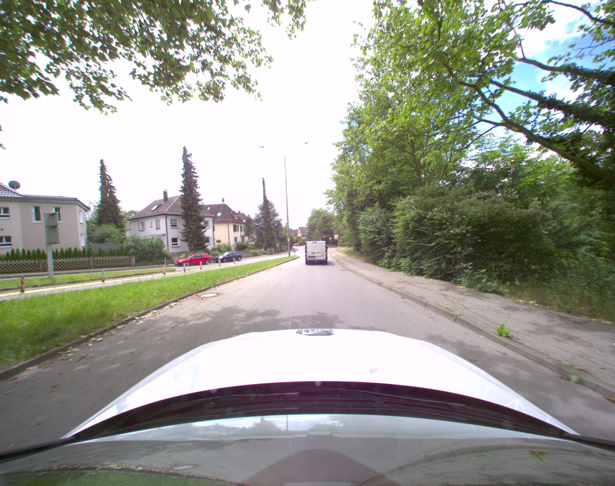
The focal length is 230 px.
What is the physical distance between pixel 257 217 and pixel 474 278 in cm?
6189

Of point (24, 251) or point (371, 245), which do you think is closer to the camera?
point (371, 245)

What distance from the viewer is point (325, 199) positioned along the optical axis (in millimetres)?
30206

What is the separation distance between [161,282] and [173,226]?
29914mm

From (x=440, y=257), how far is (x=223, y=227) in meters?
49.6

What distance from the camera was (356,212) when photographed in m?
18.3

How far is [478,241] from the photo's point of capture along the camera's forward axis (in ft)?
24.6

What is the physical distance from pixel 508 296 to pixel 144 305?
874cm

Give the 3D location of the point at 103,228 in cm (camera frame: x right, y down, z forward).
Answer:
(-2777, -175, 3063)

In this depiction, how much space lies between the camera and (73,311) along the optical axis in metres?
4.82

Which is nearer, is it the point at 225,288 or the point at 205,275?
the point at 225,288

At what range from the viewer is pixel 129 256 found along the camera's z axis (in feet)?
85.6

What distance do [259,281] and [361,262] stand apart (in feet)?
33.7

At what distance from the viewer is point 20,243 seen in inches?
920

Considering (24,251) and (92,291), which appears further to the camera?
(24,251)

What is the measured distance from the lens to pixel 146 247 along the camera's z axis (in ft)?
88.3

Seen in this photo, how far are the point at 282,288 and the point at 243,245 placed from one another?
1830 inches

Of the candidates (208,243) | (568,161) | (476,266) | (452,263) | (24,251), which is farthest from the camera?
(208,243)

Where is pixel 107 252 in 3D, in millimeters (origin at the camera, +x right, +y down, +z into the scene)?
(-22255, 1151, 25029)

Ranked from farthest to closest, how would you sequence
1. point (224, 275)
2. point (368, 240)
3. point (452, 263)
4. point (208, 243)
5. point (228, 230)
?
point (228, 230) > point (208, 243) > point (368, 240) > point (224, 275) > point (452, 263)

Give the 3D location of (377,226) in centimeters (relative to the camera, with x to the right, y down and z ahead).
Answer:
(425, -99, 1485)

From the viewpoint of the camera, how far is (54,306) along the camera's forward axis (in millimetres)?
5163

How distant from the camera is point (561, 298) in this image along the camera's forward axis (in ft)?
15.3
